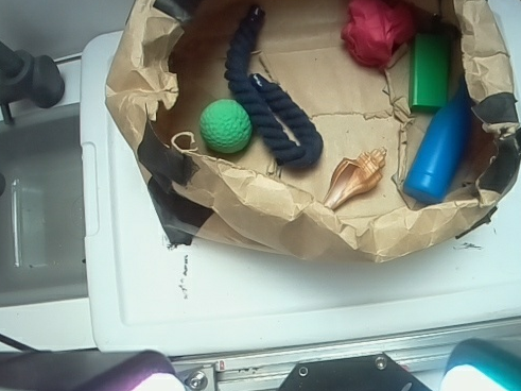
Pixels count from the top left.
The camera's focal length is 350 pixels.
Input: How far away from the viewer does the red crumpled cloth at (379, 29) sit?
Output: 0.273 m
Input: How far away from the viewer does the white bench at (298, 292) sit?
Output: 0.290 m
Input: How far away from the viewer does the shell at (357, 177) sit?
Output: 0.287 m
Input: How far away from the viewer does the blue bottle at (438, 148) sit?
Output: 0.272 m
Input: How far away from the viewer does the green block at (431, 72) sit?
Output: 0.288 m
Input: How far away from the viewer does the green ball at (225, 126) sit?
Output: 0.269 m
